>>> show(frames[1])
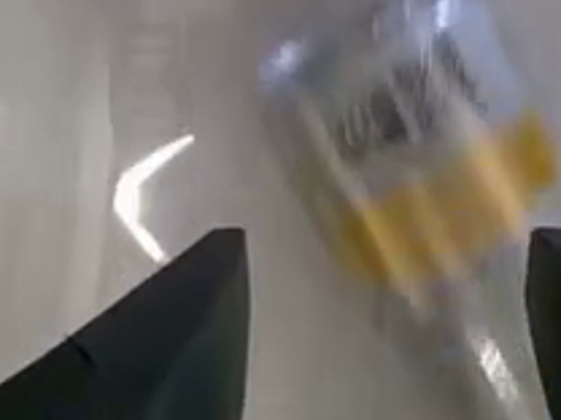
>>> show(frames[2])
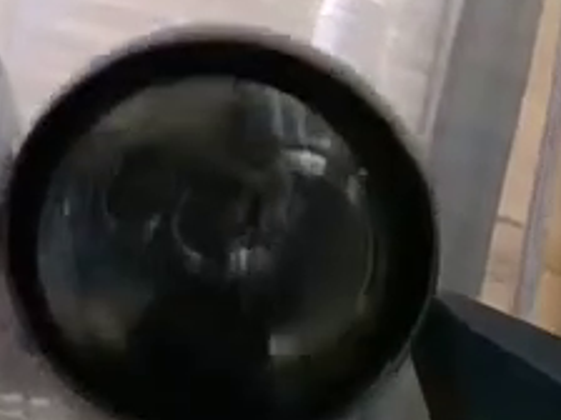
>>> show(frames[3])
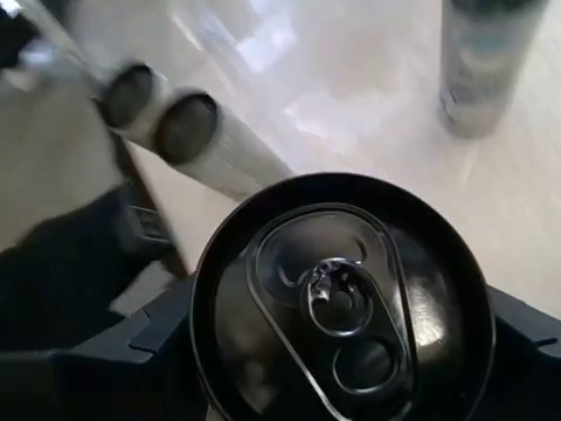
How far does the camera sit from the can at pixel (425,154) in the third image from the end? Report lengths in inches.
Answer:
7.0 inches
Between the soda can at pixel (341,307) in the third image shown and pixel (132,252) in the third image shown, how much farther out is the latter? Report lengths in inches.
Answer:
12.3 inches
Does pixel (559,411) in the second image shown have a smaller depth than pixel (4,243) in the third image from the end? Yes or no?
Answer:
Yes
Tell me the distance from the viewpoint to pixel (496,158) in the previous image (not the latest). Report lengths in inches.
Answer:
11.6 inches
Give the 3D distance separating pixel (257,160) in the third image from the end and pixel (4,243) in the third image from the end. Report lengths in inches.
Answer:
2.9 inches
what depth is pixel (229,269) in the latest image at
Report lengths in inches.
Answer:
3.2 inches
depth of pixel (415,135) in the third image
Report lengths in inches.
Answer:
14.2 inches
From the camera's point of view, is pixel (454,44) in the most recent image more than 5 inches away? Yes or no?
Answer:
Yes
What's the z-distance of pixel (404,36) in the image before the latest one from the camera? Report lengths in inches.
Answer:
12.0 inches
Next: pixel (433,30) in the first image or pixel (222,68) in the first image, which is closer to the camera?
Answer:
Pixel (433,30) in the first image
